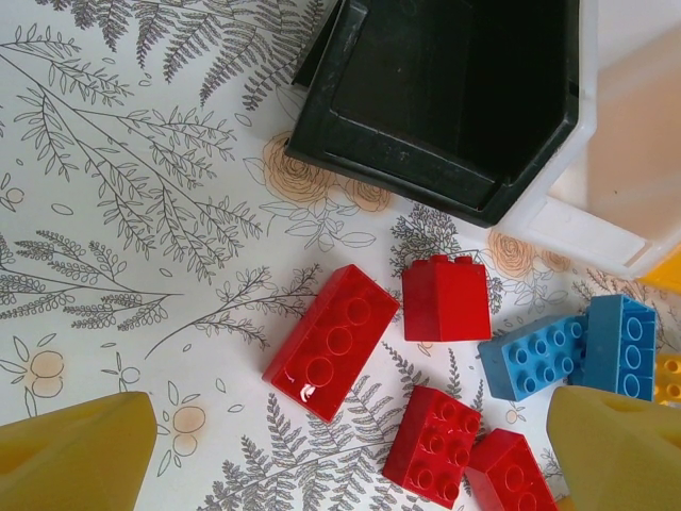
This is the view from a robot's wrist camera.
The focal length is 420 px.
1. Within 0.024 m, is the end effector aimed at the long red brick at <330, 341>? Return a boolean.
False
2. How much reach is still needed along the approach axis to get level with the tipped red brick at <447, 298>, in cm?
10.4
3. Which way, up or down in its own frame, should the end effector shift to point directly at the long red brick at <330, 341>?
down
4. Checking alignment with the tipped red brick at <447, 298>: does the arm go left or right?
right
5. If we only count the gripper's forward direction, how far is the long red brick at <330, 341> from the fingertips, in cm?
8.0
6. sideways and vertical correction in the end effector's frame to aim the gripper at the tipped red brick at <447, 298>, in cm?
right 4.8 / down 3.5
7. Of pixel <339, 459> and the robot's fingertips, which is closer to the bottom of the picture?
Pixel <339, 459>
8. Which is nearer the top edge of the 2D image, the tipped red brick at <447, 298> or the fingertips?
The tipped red brick at <447, 298>
